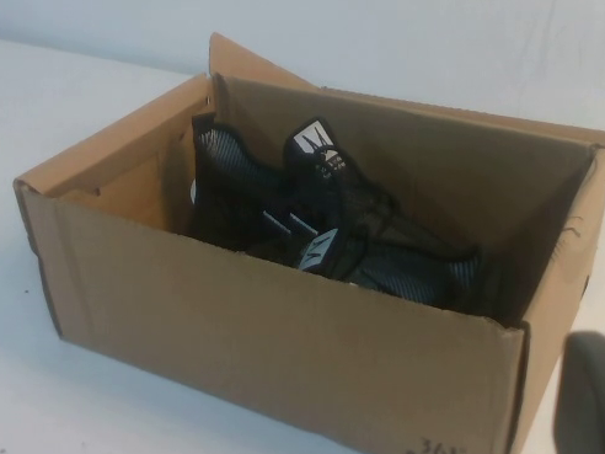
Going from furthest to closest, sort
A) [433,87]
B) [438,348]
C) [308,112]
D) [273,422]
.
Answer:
[433,87] → [308,112] → [273,422] → [438,348]

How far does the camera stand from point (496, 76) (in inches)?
30.32

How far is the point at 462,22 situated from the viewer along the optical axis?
2.483 feet

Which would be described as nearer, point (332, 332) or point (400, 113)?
point (332, 332)

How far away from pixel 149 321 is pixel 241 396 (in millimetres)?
75

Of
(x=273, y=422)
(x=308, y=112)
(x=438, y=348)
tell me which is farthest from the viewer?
(x=308, y=112)

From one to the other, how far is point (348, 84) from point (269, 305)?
51.2cm

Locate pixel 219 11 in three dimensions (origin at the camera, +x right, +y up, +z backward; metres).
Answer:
(-0.099, 0.259, -0.904)

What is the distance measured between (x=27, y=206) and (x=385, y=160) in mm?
256

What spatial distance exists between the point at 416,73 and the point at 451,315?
20.32 inches

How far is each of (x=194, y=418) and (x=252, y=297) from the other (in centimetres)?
10.7

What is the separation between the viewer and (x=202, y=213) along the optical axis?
0.59 metres

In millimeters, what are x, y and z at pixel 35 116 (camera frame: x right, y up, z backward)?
(-311, 129, -883)

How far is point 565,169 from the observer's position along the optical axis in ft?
1.63

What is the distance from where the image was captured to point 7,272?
2.000 feet

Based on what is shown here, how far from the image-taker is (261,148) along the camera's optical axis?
2.033ft

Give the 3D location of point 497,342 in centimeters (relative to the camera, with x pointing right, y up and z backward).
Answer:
(9.1, -5.4, -34.0)

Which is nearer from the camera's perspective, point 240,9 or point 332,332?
point 332,332

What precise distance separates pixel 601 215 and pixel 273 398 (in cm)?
25.0

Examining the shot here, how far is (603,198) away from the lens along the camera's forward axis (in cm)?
48.0

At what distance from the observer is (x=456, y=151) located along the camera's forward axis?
532mm

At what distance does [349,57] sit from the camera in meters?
0.84

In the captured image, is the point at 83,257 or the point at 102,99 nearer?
the point at 83,257
